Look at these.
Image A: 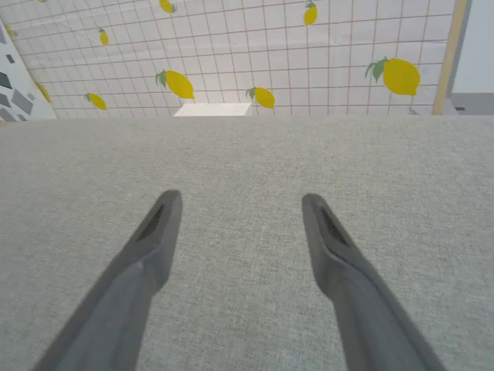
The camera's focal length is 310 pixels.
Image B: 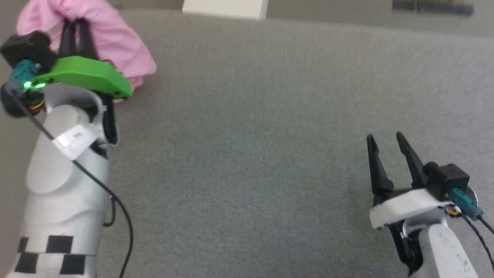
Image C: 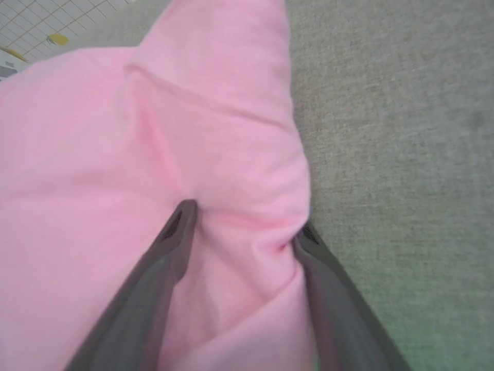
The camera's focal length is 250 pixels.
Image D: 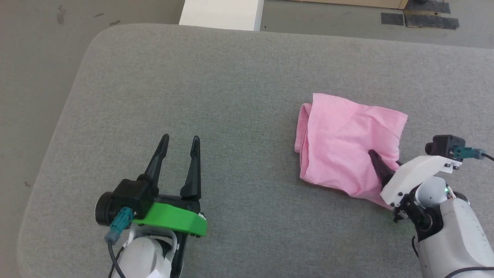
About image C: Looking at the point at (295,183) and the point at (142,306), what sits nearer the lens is the point at (142,306).
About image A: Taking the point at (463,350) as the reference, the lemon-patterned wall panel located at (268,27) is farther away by 60.4 cm.
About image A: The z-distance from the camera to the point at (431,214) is 19.4 cm.
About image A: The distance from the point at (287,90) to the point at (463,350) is 76.8 cm.
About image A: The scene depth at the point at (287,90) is 83.2 cm.
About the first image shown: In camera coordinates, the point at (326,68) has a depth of 76.5 cm.
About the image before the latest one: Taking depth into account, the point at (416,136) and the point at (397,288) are 5.1 cm apart.
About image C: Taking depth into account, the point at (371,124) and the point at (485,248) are 5.2 cm apart.
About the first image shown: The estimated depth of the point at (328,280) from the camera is 8.6 cm.
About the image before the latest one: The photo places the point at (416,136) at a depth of 9.1 cm.
